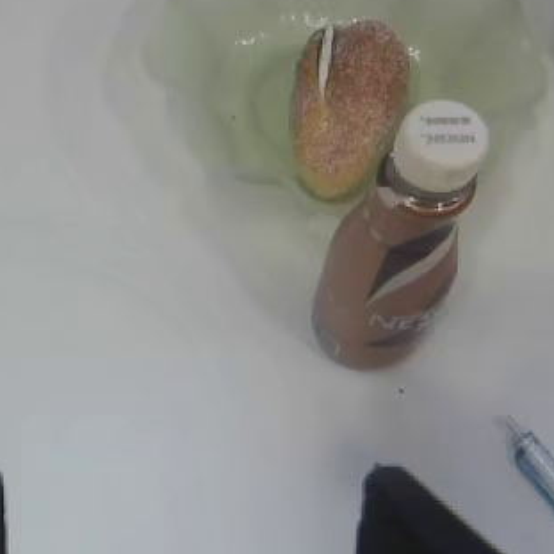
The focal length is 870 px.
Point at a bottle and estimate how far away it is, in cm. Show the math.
Position in the image: (391, 259)
Edge pixels: (354, 206), (456, 265)
Size in the image = √((456 − 354)² + (265 − 206)²) = 118 px
Real size ≈ 4.9 cm
Distance = focal length × real size / size in the image = 870 × 4.9 / 118 = 36.1 cm
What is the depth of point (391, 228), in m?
0.35
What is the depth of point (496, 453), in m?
0.43
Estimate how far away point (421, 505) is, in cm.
10.6
